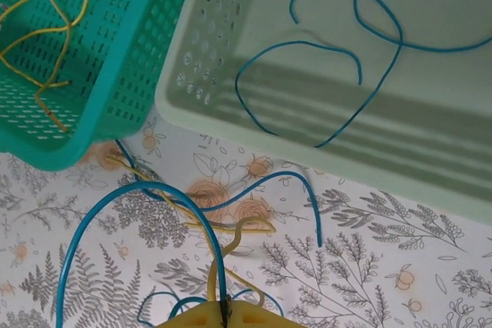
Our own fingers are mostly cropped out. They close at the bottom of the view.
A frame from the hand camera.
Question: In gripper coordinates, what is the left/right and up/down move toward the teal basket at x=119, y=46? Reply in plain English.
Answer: The in-plane displacement from the gripper axis to the teal basket at x=119, y=46 amounts to 6.0 centimetres to the left and 6.0 centimetres up.

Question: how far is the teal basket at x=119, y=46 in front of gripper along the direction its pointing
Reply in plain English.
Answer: To be level with the teal basket at x=119, y=46, the gripper must still advance 15.3 centimetres.

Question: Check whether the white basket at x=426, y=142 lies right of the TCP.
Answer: yes

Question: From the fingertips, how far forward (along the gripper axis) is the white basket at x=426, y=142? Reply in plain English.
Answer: Along the gripper's pointing direction, the white basket at x=426, y=142 lies ahead of the fingertips by 16.4 centimetres.

